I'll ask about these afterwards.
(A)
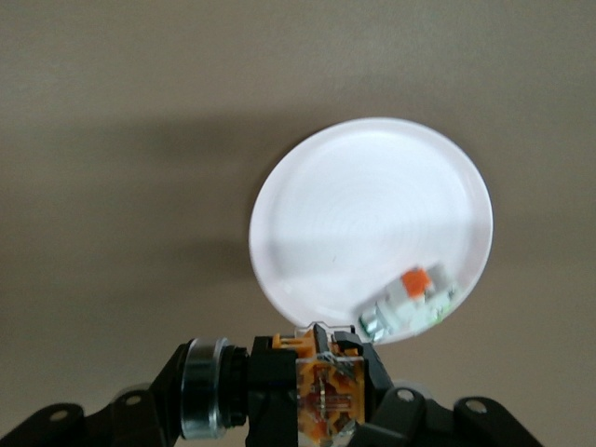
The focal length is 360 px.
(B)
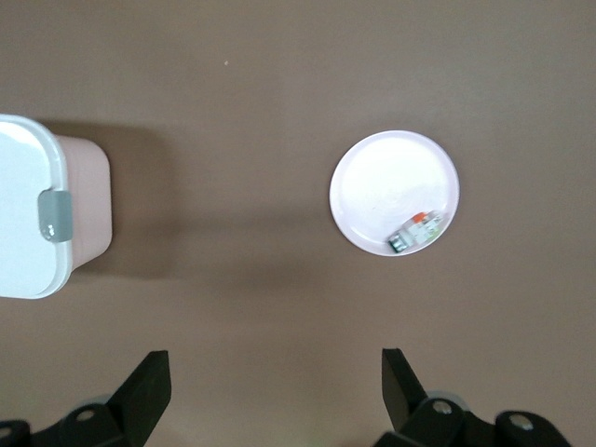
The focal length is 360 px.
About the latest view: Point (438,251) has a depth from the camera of 21.7 inches.
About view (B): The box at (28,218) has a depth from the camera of 17.8 inches.
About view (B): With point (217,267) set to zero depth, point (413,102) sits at -3.3 inches.
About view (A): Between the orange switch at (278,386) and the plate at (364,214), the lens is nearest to the orange switch.
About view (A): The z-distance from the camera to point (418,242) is 11.3 inches.
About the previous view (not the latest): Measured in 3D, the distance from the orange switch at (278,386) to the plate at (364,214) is 7.2 inches.
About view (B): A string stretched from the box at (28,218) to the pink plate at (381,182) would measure 18.7 inches.
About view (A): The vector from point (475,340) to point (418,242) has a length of 4.6 inches.
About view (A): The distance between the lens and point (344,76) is 9.9 inches.
